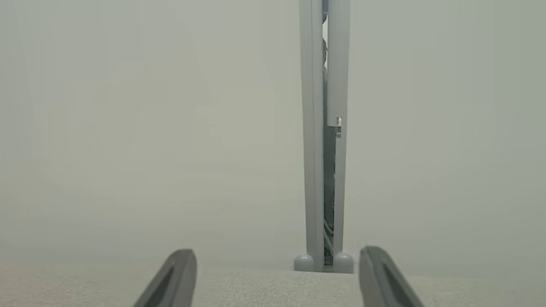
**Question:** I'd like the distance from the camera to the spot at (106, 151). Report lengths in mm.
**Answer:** 764 mm

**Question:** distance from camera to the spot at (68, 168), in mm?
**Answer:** 782 mm

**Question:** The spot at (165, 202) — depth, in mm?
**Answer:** 777 mm

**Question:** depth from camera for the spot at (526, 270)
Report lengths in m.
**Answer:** 0.707 m

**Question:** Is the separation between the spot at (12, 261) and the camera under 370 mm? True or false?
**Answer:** False

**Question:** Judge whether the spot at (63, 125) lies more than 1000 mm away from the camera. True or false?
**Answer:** False

